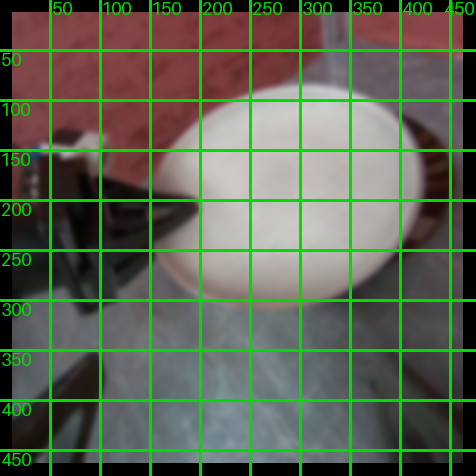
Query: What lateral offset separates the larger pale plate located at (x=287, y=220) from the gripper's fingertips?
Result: right by 42 mm
